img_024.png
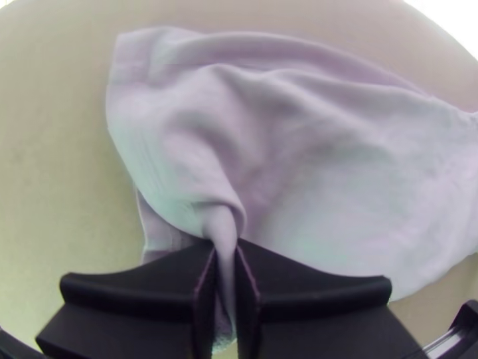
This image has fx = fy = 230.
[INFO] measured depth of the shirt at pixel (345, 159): 5 inches
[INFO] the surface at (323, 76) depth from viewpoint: 5 inches
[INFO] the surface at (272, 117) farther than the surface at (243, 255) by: 2 inches
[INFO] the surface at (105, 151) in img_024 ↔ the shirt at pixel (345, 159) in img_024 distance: 6 inches
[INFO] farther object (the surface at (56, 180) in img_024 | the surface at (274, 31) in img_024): the surface at (274, 31) in img_024
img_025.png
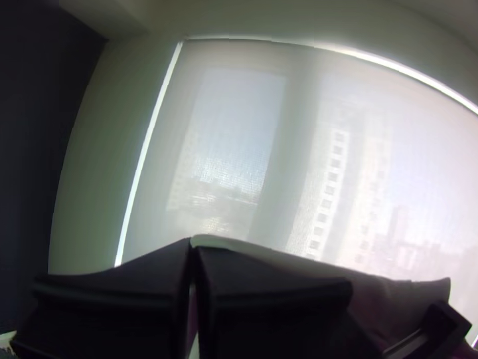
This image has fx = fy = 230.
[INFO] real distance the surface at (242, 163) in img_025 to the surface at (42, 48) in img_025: 42 inches
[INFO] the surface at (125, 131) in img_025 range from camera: 36 inches
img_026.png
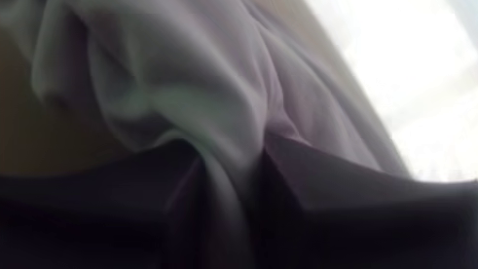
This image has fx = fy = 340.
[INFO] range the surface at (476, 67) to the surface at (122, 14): 21 inches
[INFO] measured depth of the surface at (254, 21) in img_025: 32 inches
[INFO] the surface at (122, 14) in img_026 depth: 3 inches
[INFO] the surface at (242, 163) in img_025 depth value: 30 inches
